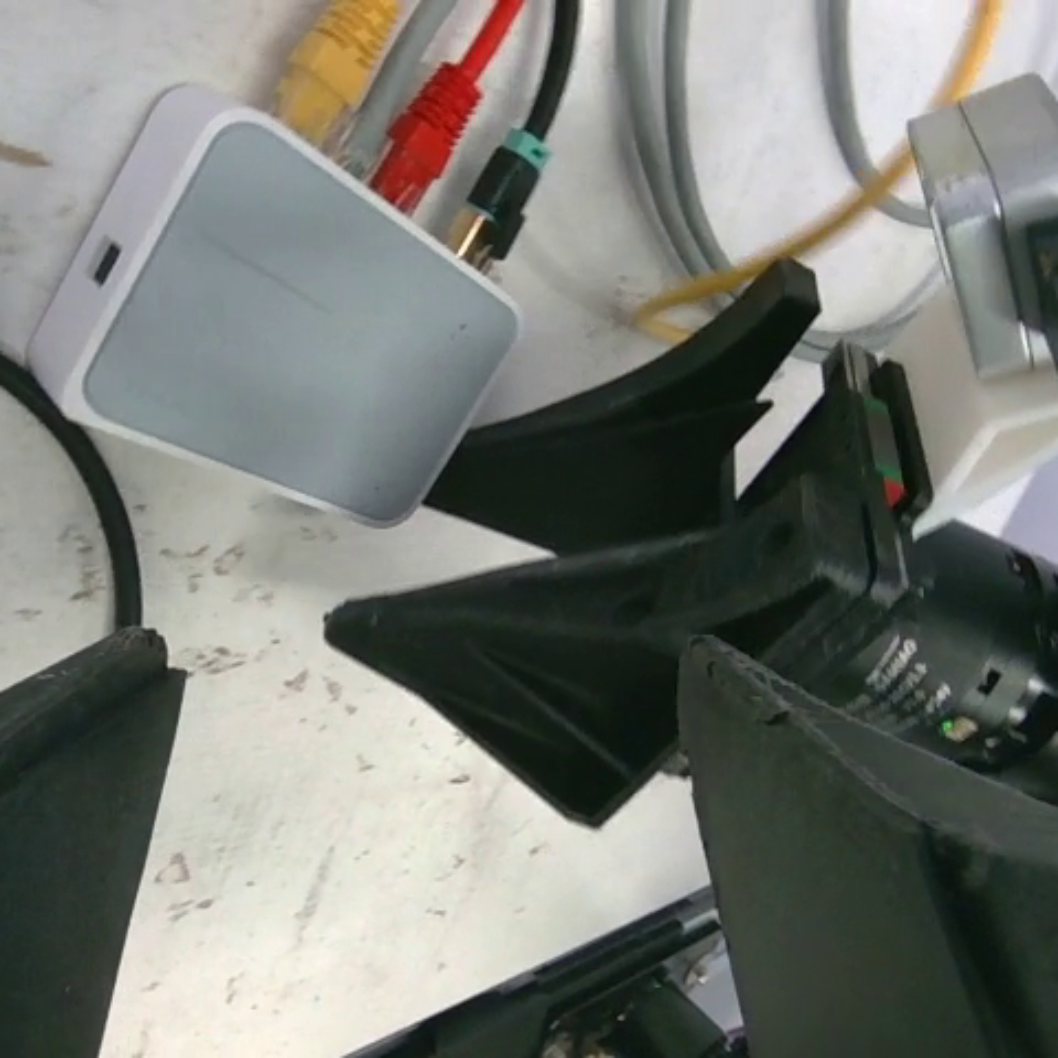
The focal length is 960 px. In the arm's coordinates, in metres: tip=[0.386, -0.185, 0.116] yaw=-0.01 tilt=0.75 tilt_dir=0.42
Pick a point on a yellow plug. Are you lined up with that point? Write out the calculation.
Yellow plug: at (338, 54)
Spot straight below the gripper: (178, 447)
Error right in the image ≈ 0.046 m
Error up in the image ≈ 0.071 m
Image right, in the arm's axes = (cos(yaw), sin(yaw)) = (cos(-0.01), sin(-0.01)) = (1.000, -0.010)
Image up, in the arm's axes = (-sin(yaw), cos(yaw)) = (0.010, 1.000)
Move = error right × image right + error up × image up = 0.046 × (1.000, -0.010) + 0.071 × (0.010, 1.000) = (0.047, 0.071) m
Target = tip + move = (0.386, -0.185) + (0.047, 0.071) = (0.433, -0.114) m
Length of the move = √(0.047² + 0.071²) = 0.085 m
Lined up (within 0.02 m)? 0.085 ≥ 0.02, so no
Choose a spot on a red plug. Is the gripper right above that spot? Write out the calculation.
Red plug: at (428, 126)
Spot straight below the gripper: (178, 447)
Error right in the image ≈ 0.069 m
Error up in the image ≈ 0.056 m
Image right, in the arm's axes = (cos(yaw), sin(yaw)) = (cos(-0.01), sin(-0.01)) = (1.000, -0.010)
Image up, in the arm's axes = (-sin(yaw), cos(yaw)) = (0.010, 1.000)
Move = error right × image right + error up × image up = 0.069 × (1.000, -0.010) + 0.056 × (0.010, 1.000) = (0.070, 0.055) m
Target = tip + move = (0.386, -0.185) + (0.070, 0.055) = (0.456, -0.130) m
Length of the move = √(0.070² + 0.055²) = 0.089 m
Lined up (within 0.02 m)? 0.089 ≥ 0.02, so no
